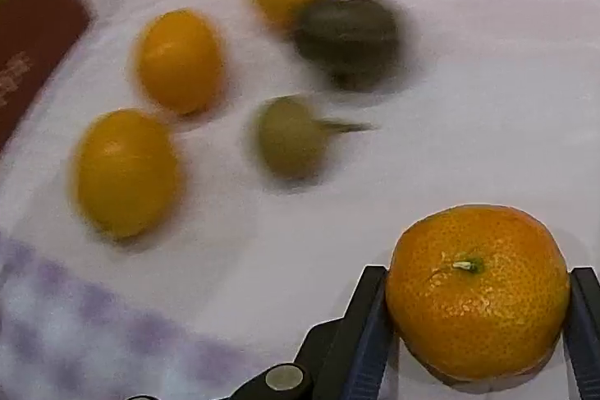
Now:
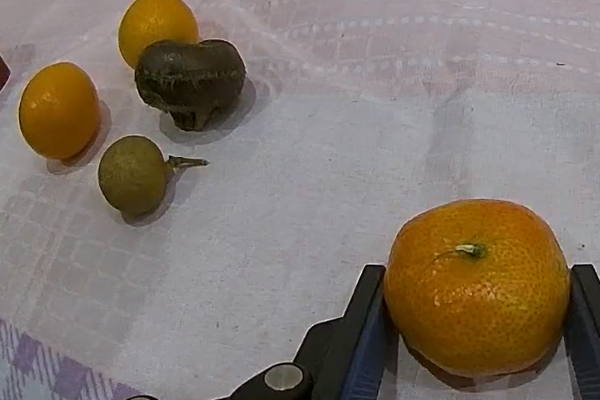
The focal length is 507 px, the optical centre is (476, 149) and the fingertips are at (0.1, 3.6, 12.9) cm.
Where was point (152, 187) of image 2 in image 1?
[315, 152]
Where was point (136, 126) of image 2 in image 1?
[290, 84]
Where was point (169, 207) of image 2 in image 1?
[330, 173]
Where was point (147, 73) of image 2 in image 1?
[307, 28]
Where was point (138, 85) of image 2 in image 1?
[288, 39]
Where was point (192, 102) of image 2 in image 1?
[356, 61]
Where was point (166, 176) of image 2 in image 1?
[327, 139]
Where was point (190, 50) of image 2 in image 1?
[356, 6]
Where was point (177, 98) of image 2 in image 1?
[342, 57]
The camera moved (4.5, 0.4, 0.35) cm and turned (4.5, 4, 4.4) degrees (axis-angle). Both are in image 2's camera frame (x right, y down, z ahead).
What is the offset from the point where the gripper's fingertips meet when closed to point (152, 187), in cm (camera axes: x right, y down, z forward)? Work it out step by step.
In image 1: (315, 152)
Lens distortion: too large to triangulate
Depth by eye: about 13.5 cm
Right of the camera: about -10.2 cm
Down from the camera: about 1.2 cm
Offset = (right, down, depth) - fingertips = (-10.2, 1.2, 13.5) - (0.1, 3.6, 12.9) = (-10.3, -2.4, 0.6) cm
Would closing now pinch that exact spot? no
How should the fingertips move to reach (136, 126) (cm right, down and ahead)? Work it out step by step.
In image 1: (290, 84)
Lens distortion: too large to triangulate
Depth by eye: about 16.6 cm
Right of the camera: about -13.3 cm
Down from the camera: about -0.9 cm
Offset = (right, down, depth) - fingertips = (-13.3, -0.9, 16.6) - (0.1, 3.6, 12.9) = (-13.4, -4.5, 3.7) cm
Would closing now pinch that exact spot? no
